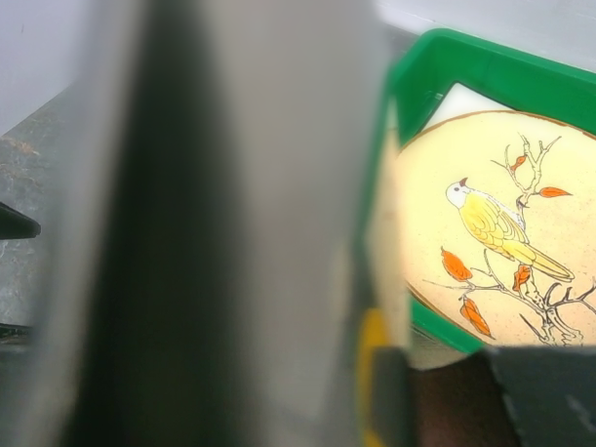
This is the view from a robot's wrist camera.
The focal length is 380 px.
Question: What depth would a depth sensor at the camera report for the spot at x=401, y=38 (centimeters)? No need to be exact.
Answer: 43 cm.

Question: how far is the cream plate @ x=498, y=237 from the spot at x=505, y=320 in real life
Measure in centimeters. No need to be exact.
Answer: 6 cm.

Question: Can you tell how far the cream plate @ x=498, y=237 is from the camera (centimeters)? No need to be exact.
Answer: 28 cm.

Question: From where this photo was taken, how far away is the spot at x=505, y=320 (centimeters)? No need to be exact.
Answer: 25 cm.

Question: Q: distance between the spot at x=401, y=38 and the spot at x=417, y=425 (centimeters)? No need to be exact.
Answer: 46 cm.

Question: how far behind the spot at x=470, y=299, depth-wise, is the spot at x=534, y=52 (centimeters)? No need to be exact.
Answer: 13 cm.

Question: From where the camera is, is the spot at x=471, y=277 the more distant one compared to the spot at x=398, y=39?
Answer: Nope.

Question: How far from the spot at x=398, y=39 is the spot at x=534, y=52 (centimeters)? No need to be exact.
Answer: 14 cm.

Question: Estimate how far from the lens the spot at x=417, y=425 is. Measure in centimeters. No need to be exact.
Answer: 5 cm.

